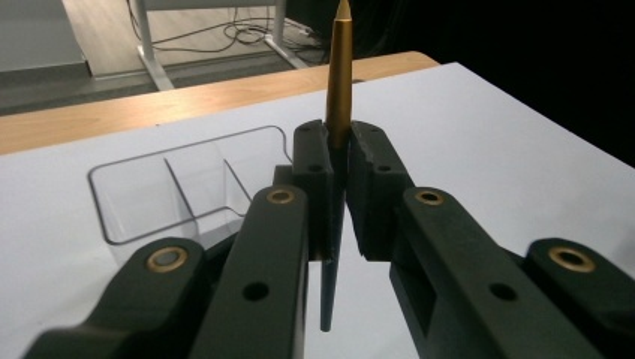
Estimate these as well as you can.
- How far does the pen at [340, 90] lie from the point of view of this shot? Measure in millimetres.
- I'd estimate 103 mm.
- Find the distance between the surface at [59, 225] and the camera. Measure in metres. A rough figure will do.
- It's roughly 0.27 m from the lens.
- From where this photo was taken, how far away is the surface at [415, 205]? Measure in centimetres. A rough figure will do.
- About 7 cm.
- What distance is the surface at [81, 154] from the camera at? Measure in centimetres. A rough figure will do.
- I'd estimate 33 cm.
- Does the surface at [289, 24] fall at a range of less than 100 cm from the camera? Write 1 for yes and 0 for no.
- 0
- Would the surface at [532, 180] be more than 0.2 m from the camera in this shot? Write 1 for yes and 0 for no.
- 1
